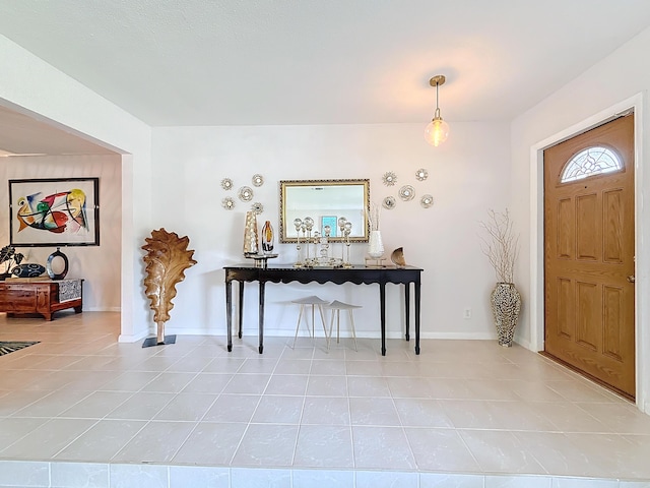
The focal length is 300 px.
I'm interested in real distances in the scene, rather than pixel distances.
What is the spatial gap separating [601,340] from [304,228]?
268 cm

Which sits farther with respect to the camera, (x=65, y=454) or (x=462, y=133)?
(x=462, y=133)

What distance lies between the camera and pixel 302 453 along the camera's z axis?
4.87ft

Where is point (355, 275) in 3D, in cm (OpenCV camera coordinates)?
(30, 30, 286)

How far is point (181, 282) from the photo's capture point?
3.44m

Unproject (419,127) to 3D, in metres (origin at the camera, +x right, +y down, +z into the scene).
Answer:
(1.05, -1.28, 3.31)

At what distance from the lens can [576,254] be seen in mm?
2498

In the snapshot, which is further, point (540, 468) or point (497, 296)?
point (497, 296)

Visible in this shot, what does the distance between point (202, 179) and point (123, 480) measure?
2.79 metres

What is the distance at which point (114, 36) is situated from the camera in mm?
1873

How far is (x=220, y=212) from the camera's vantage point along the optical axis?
345cm

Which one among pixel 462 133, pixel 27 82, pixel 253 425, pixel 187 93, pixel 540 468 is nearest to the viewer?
pixel 540 468

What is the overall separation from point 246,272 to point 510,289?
8.63ft

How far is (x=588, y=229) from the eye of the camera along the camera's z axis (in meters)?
2.37

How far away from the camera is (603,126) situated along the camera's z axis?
2.22 m

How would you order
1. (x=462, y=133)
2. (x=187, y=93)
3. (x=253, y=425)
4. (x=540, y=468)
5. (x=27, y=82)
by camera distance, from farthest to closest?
1. (x=462, y=133)
2. (x=187, y=93)
3. (x=27, y=82)
4. (x=253, y=425)
5. (x=540, y=468)

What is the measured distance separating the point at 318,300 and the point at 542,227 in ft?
7.48

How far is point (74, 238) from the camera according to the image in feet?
15.5

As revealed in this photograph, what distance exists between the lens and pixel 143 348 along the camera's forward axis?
9.98 ft

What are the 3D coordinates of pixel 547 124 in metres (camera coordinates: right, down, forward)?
(2.02, -1.08, 2.72)

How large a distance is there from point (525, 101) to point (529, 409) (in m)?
2.59

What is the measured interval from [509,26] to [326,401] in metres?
2.59

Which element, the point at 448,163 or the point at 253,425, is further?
the point at 448,163
